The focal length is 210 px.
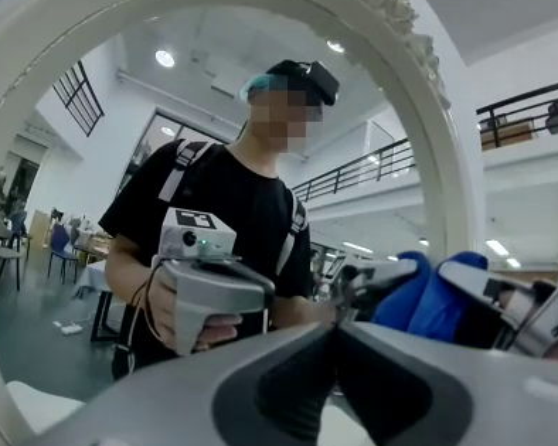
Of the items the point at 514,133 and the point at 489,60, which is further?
the point at 489,60

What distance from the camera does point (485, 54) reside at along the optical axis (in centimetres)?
181.2

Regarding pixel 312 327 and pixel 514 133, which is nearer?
pixel 312 327

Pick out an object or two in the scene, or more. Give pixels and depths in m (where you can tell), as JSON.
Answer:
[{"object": "blue cloth", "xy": [417, 296], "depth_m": 0.200}, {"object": "oval mirror", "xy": [57, 208]}]

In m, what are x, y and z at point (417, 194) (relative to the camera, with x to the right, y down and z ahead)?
(1.867, -0.393, 2.512)

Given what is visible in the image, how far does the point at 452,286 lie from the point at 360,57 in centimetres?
29.9

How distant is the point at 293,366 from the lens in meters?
0.076

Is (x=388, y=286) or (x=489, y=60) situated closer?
(x=388, y=286)

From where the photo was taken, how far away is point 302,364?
0.081 metres

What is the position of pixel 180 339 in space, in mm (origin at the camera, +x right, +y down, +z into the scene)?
(-102, 114, 199)

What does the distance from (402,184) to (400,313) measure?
3.039m

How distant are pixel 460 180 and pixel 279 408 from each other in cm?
30.9

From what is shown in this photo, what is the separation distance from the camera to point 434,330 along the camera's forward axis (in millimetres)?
161

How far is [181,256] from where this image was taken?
220 mm

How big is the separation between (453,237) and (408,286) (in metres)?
0.104

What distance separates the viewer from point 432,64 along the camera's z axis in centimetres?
19.0

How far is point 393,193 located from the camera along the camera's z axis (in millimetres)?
2928

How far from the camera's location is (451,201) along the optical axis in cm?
22.9
